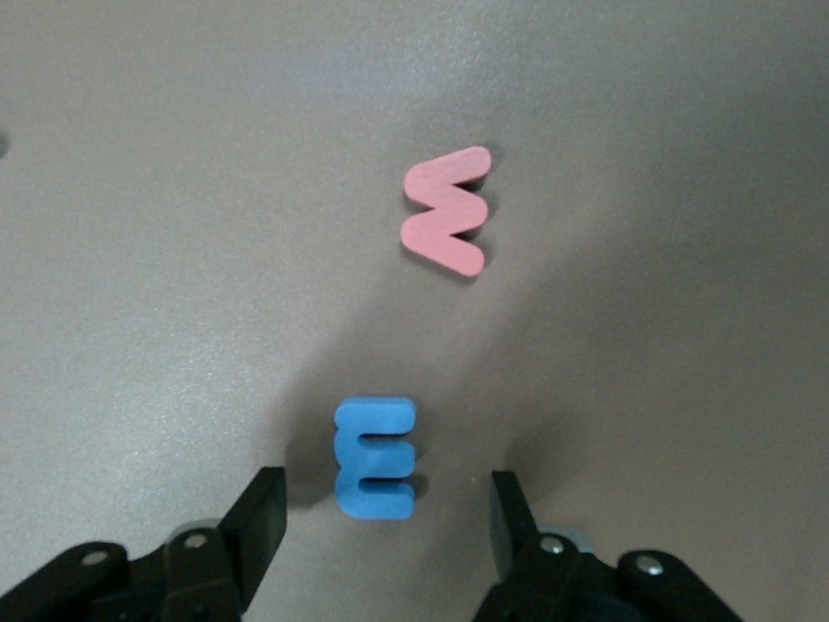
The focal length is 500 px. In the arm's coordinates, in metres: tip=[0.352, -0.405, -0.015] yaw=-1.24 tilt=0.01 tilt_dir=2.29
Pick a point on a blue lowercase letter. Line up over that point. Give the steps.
Blue lowercase letter: pixel (376, 459)
Spot straight below the gripper: (386, 506)
Error right in the picture ≈ -0.001 m
Error up in the picture ≈ 0.021 m
Picture right, in the arm's axes = (cos(yaw), sin(yaw)) = (cos(-1.24), sin(-1.24)) = (0.325, -0.946)
Picture up, in the arm's axes = (-sin(yaw), cos(yaw)) = (0.946, 0.325)
Move = error right × picture right + error up × picture up = -0.001 × (0.325, -0.946) + 0.021 × (0.946, 0.325) = (0.020, 0.008) m
Goal = tip + move = (0.352, -0.405) + (0.020, 0.008) = (0.372, -0.397) m
Distance to move = √(0.020² + 0.008²) = 0.022 m
Lined up already (within 0.02 m)? 0.022 ≥ 0.02, so no
